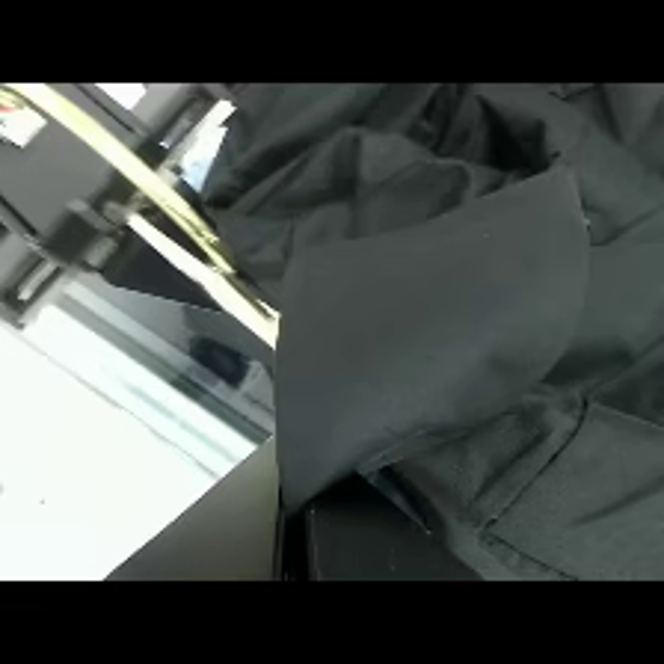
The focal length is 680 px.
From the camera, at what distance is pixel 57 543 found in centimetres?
56.2

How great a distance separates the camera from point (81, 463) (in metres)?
0.551

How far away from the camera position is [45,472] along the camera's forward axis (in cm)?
56.1

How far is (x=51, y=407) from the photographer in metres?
0.556

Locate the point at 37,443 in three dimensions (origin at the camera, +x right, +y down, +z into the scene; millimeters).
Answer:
(-207, 62, 561)

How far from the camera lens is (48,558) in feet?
1.857

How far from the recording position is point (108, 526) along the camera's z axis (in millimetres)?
546

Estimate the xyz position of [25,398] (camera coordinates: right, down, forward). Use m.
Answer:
(-0.218, 0.025, 0.563)

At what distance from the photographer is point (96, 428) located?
0.544 metres

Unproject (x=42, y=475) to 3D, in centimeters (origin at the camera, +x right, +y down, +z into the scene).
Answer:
(-20.3, 8.9, 56.3)

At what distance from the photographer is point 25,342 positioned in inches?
22.08

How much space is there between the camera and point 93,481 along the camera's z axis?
548 mm
